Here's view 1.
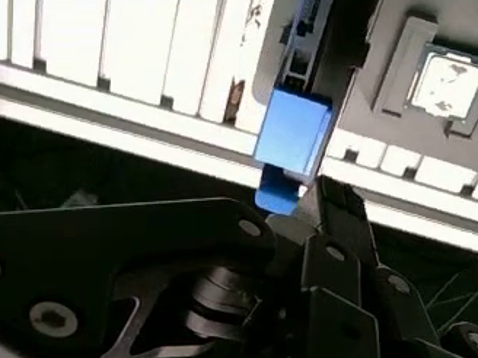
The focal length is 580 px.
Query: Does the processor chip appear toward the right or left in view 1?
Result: right
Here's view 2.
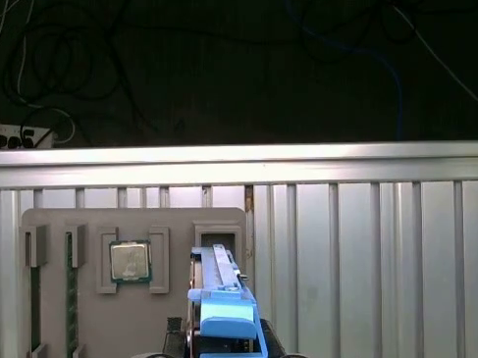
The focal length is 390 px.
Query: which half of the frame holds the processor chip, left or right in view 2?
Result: left
